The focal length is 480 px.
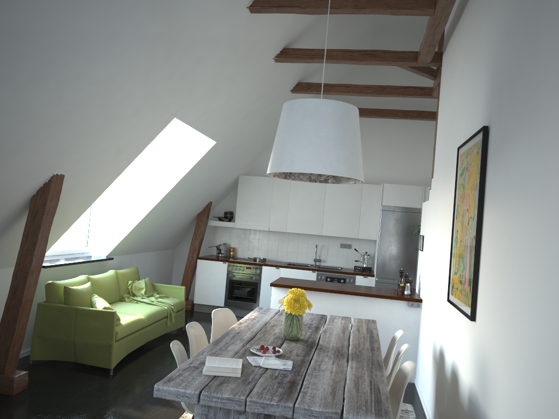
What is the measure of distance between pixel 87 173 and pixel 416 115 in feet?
17.7

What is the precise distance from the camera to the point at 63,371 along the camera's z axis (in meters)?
4.68

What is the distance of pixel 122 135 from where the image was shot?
440cm

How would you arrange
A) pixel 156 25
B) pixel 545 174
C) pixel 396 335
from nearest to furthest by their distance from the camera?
1. pixel 545 174
2. pixel 156 25
3. pixel 396 335

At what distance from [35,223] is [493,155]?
3.53 m

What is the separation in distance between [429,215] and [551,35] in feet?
11.0

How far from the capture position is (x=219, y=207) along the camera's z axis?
29.0ft

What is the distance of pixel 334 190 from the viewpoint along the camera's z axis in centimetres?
804

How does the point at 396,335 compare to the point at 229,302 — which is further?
the point at 229,302

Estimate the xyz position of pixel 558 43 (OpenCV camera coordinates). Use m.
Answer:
(1.11, -0.66, 1.93)

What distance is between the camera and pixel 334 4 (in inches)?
164

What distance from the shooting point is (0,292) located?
464 centimetres

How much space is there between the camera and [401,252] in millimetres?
7516

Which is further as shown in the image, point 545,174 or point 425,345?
point 425,345

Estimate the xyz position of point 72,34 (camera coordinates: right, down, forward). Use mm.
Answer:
(-1285, -1093, 3015)

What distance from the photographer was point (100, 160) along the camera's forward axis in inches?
175

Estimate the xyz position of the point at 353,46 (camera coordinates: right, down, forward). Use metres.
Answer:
(1.15, -2.54, 7.56)

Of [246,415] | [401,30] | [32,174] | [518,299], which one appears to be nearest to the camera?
[518,299]

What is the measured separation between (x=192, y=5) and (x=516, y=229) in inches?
111

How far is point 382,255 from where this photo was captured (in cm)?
756

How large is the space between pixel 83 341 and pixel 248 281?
11.3 ft

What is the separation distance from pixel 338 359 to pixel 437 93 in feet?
13.0
